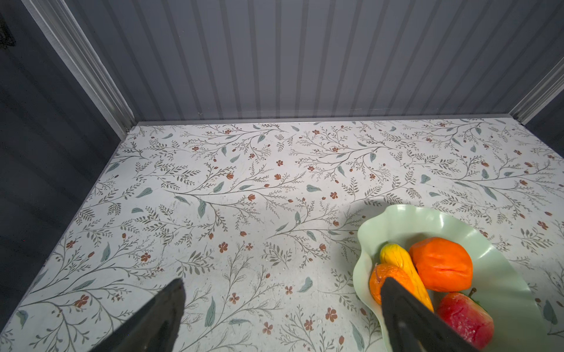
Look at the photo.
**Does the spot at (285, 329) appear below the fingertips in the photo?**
yes

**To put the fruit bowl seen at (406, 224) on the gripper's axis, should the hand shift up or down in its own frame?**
down

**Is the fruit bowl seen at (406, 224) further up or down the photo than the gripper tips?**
up

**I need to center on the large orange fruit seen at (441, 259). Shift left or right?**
right

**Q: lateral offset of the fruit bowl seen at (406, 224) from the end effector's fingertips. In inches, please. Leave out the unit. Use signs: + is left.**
-8.4

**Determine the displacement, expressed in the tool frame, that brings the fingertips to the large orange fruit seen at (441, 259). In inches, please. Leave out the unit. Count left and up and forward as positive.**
(-8.7, -5.2, 5.2)

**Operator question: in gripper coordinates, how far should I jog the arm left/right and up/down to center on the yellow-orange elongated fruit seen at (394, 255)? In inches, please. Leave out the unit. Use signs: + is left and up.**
(-6.7, -5.7)

